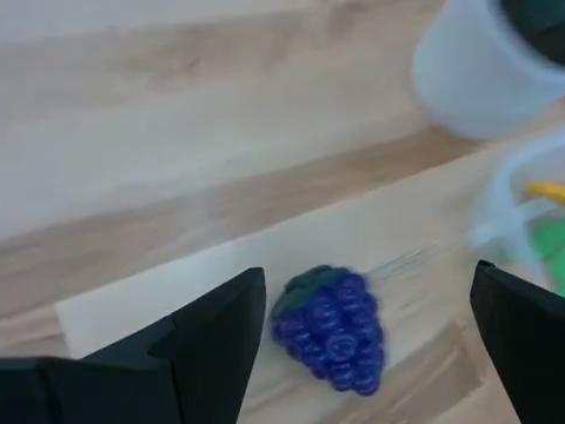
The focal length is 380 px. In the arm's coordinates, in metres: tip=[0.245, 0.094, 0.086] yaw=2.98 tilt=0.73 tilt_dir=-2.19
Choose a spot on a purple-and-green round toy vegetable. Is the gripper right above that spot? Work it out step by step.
Purple-and-green round toy vegetable: pixel (325, 318)
Spot straight below the gripper: (304, 298)
Gap right in the image ≈ 0.007 m
Gap up in the image ≈ -0.008 m
Image right, in the arm's axes = (cos(yaw), sin(yaw)) = (cos(2.98), sin(2.98)) = (-0.987, 0.161)
Image up, in the arm's axes = (-sin(yaw), cos(yaw)) = (-0.161, -0.987)
Move = gap right · image right + gap up · image up = 0.007 · (-0.987, 0.161) + (-0.008) · (-0.161, -0.987) = (-0.006, 0.009) m
Target = tip + move = (0.245, 0.094) + (-0.006, 0.009) = (0.239, 0.103) m
Distance to move = √((-0.006)² + 0.009²) = 0.011 m
Lined up (within 0.02 m)? 0.011 < 0.02, so yes
